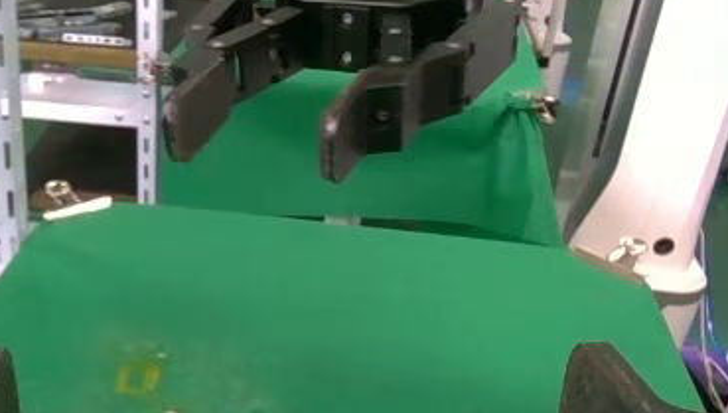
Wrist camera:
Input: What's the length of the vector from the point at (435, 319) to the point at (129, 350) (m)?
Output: Somewhere around 0.269 metres.
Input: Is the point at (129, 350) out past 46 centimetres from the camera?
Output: Yep
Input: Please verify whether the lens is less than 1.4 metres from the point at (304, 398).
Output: Yep
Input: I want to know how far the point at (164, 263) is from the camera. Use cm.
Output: 78.2 centimetres.
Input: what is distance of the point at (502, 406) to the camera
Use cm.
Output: I'd estimate 66.7 centimetres.
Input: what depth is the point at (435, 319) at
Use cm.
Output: It's about 76.4 centimetres away.
